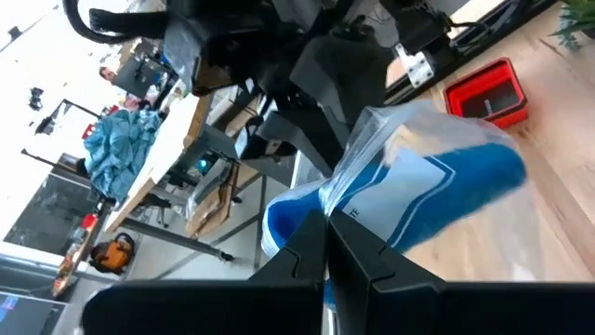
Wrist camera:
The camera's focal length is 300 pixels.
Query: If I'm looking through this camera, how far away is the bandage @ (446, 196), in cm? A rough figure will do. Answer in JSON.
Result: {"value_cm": 13}
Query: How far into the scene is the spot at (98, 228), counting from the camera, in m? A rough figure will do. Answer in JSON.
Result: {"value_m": 4.78}
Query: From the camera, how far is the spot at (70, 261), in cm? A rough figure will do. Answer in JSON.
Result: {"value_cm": 482}
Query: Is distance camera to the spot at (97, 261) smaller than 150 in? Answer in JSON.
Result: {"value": false}
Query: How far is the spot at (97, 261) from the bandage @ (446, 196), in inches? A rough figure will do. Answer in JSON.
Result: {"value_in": 243}
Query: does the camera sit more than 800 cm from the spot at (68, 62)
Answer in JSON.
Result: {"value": false}
